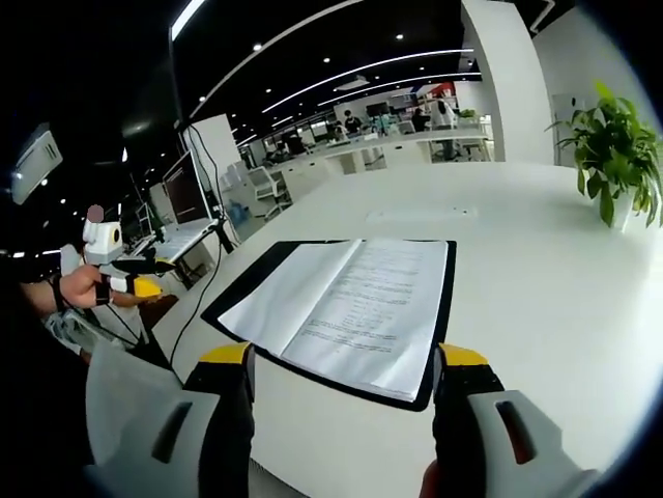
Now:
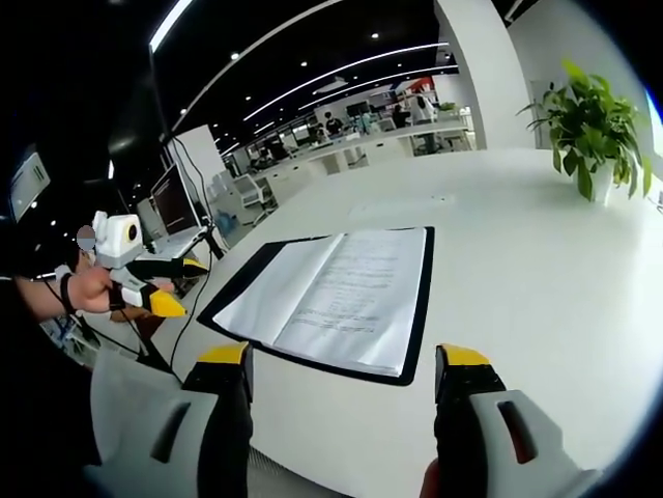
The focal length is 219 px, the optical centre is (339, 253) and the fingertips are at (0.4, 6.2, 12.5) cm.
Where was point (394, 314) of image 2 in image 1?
[413, 334]
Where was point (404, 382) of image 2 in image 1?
[418, 407]
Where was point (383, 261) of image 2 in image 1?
[403, 275]
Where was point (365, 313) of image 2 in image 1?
[381, 331]
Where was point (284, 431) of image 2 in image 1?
[287, 441]
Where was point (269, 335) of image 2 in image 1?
[278, 344]
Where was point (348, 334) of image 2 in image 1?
[363, 352]
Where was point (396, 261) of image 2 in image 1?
[416, 276]
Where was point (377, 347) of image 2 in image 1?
[393, 369]
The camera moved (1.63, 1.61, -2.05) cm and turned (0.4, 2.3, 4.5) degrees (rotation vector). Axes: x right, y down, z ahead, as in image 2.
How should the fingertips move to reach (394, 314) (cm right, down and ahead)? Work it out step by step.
Same point in image 1: (413, 334)
Lens distortion: too large to triangulate
Depth ≈ 26.2 cm
Right of the camera ≈ 6.9 cm
Down from the camera ≈ 7.6 cm
From the fingertips = (right, down, depth) − fingertips = (6.9, 7.6, 26.2) − (0.4, 6.2, 12.5) = (6.5, 1.4, 13.7) cm
Between the fingers? no
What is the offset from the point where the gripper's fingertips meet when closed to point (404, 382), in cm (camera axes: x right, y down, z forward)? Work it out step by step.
Same point in image 1: (418, 407)
Lens distortion: too large to triangulate
Depth ≈ 19.4 cm
Right of the camera ≈ 6.8 cm
Down from the camera ≈ 13.5 cm
From the fingertips = (right, down, depth) − fingertips = (6.8, 13.5, 19.4) − (0.4, 6.2, 12.5) = (6.4, 7.3, 6.9) cm
Between the fingers? no
